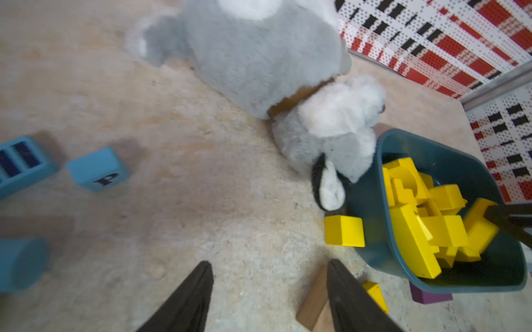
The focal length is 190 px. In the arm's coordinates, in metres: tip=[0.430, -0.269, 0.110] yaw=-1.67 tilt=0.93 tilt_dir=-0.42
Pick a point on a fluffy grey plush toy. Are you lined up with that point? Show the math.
Fluffy grey plush toy: at (261, 49)
Spot straight below the gripper: (230, 259)
Error right in the image ≈ -0.004 m
Error up in the image ≈ 0.153 m
Image right, in the arm's axes = (cos(yaw), sin(yaw)) = (cos(-1.67), sin(-1.67)) = (-0.099, -0.995)
Image up, in the arm's axes = (-sin(yaw), cos(yaw)) = (0.995, -0.099)
Move = error right * image right + error up * image up = -0.004 * (-0.099, -0.995) + 0.153 * (0.995, -0.099) = (0.153, -0.011) m
Target = tip + move = (0.430, -0.269) + (0.153, -0.011) = (0.583, -0.280) m
Distance to move = sqrt(0.153^2 + (-0.011)^2) = 0.153 m
Lined up (within 0.02 m)? 0.153 >= 0.02, so no
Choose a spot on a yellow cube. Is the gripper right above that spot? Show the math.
Yellow cube: at (344, 230)
Spot straight below the gripper: (230, 259)
Error right in the image ≈ 0.114 m
Error up in the image ≈ 0.025 m
Image right, in the arm's axes = (cos(yaw), sin(yaw)) = (cos(-1.67), sin(-1.67)) = (-0.099, -0.995)
Image up, in the arm's axes = (-sin(yaw), cos(yaw)) = (0.995, -0.099)
Move = error right * image right + error up * image up = 0.114 * (-0.099, -0.995) + 0.025 * (0.995, -0.099) = (0.014, -0.116) m
Target = tip + move = (0.430, -0.269) + (0.014, -0.116) = (0.444, -0.385) m
Distance to move = sqrt(0.014^2 + (-0.116)^2) = 0.117 m
Lined up (within 0.02 m)? 0.117 >= 0.02, so no
